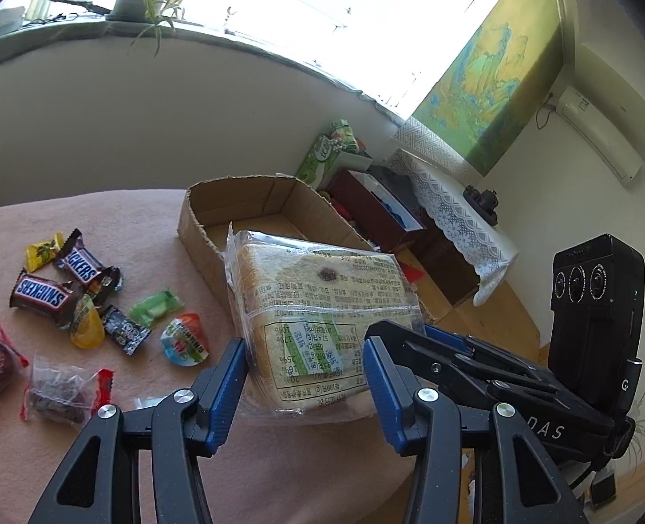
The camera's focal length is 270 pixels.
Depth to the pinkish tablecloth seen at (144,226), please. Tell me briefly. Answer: That's 248mm.
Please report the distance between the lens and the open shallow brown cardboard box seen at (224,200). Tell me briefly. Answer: 288mm, roughly.
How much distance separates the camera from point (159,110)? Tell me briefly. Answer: The camera is 496mm from point (159,110).
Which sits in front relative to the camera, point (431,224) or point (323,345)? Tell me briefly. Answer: Should be point (323,345).
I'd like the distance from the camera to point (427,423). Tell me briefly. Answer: The depth is 67mm.
